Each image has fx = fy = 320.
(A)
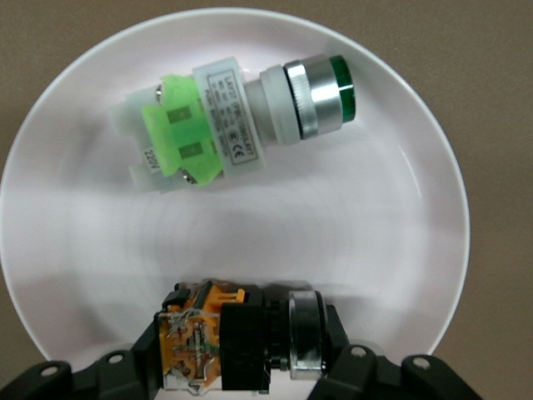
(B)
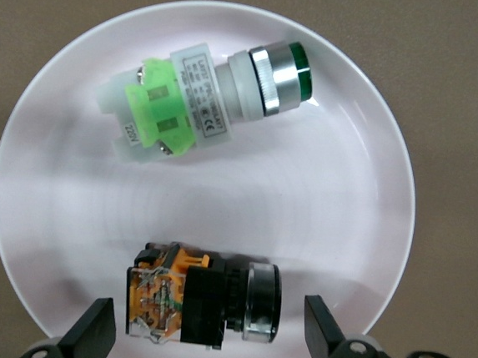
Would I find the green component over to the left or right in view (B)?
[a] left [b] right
a
